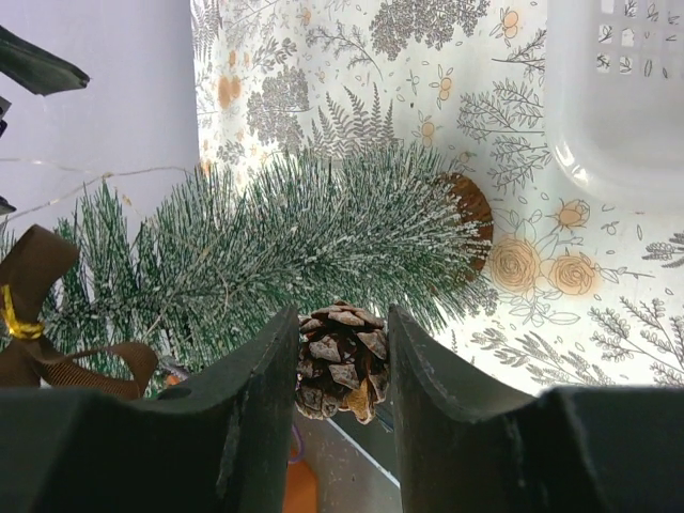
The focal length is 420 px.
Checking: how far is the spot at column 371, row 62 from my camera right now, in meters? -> 0.38m
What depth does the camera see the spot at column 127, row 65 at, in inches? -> 28in
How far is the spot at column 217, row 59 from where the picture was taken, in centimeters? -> 62cm
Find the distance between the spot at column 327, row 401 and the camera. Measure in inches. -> 5in
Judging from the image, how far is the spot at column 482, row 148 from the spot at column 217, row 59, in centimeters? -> 48cm
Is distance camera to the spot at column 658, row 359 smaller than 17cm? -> No
